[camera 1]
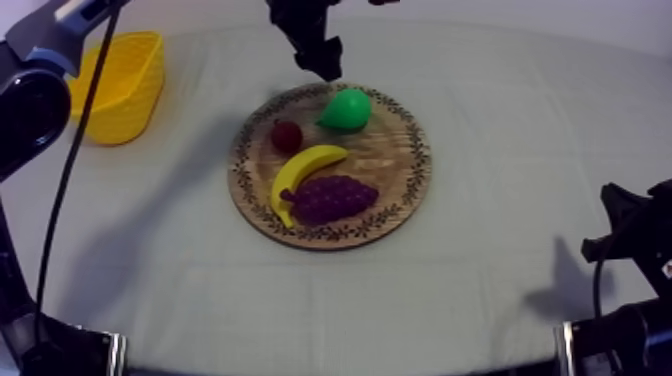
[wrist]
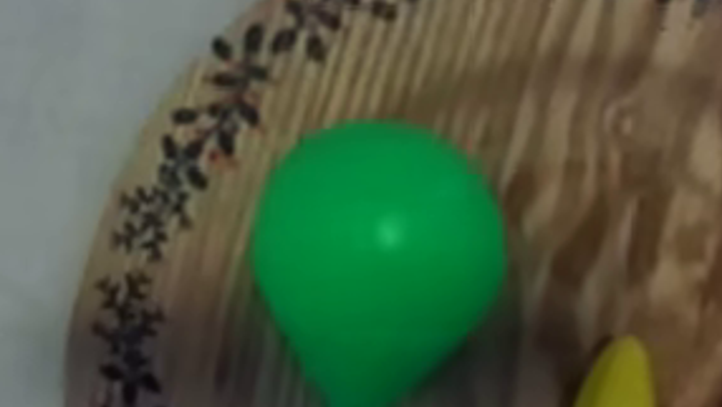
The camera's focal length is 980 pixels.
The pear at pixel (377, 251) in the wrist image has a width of 0.067 meters.
